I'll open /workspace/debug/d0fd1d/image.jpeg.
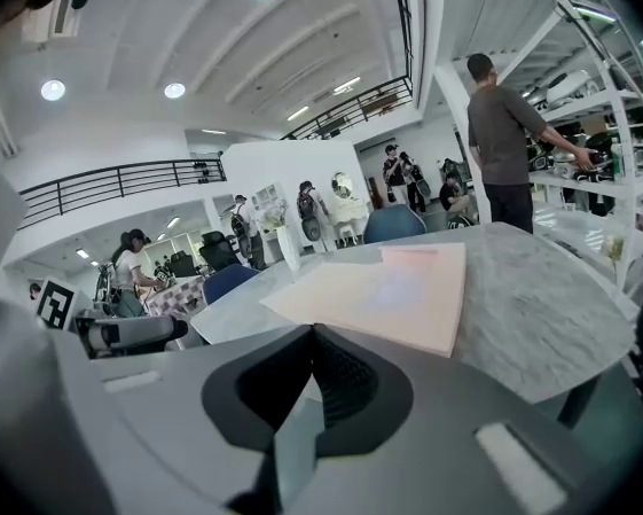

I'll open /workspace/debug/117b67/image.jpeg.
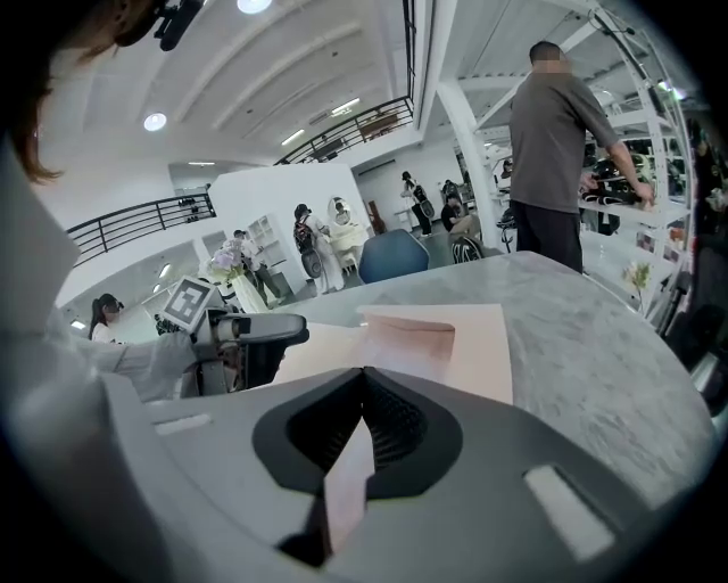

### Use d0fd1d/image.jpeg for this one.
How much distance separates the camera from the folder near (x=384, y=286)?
Approximately 39 cm.

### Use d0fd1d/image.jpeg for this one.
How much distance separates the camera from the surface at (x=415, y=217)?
Close to 112 cm.

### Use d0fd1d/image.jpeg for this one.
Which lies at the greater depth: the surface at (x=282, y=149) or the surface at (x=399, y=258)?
The surface at (x=282, y=149) is the more distant one.

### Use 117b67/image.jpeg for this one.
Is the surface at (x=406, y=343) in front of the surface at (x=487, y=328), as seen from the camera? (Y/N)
N.

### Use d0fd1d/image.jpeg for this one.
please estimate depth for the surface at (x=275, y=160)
Roughly 383 cm from the viewpoint.

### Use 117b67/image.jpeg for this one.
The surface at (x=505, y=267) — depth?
Estimated at 37 cm.

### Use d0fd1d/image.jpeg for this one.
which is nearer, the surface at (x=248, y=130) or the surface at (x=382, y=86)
Pretty sure it's the surface at (x=382, y=86).

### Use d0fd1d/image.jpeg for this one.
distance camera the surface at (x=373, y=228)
Around 127 cm.

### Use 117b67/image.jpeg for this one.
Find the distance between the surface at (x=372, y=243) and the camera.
111 cm.

